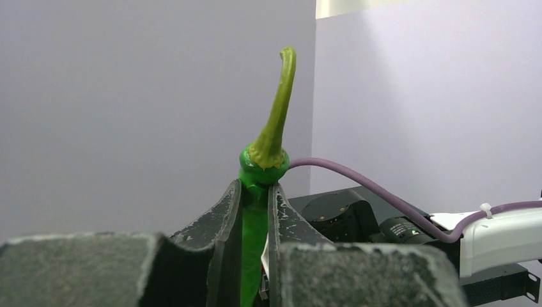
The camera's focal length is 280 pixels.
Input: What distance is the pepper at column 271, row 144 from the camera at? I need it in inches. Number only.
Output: 5.1
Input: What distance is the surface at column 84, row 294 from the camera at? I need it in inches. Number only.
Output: 1.2
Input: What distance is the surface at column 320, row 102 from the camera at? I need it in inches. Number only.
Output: 40.2
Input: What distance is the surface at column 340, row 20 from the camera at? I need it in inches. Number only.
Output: 36.2
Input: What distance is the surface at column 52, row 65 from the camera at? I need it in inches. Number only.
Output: 20.9
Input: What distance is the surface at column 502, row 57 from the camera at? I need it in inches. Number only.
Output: 24.9
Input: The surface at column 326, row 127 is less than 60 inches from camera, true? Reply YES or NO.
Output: YES.
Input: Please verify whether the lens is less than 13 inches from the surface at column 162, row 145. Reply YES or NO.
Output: NO.
